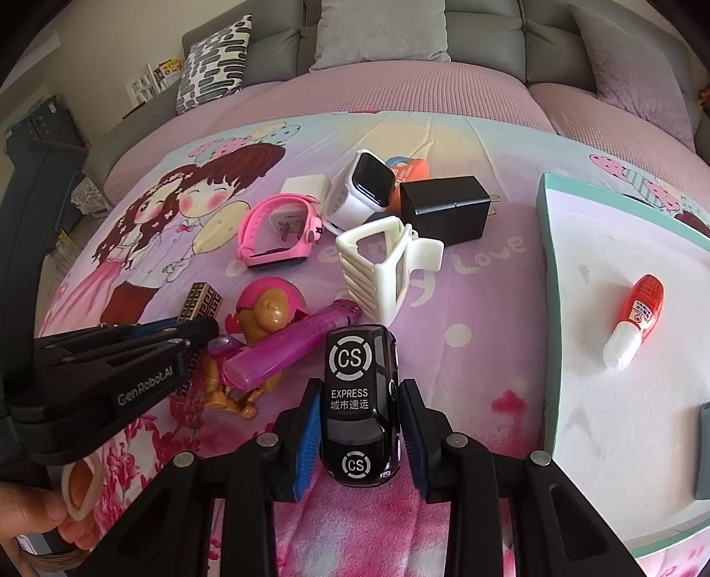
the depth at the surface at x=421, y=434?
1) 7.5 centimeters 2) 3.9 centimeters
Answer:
1
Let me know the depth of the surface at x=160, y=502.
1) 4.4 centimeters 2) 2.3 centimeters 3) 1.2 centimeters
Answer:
1
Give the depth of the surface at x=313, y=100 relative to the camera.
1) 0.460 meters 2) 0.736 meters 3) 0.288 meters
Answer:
1
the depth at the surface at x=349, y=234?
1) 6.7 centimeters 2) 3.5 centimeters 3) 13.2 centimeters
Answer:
3
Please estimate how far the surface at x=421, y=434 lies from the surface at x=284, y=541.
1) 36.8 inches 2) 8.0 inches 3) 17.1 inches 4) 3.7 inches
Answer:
4
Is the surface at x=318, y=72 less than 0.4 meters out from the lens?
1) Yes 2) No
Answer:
2
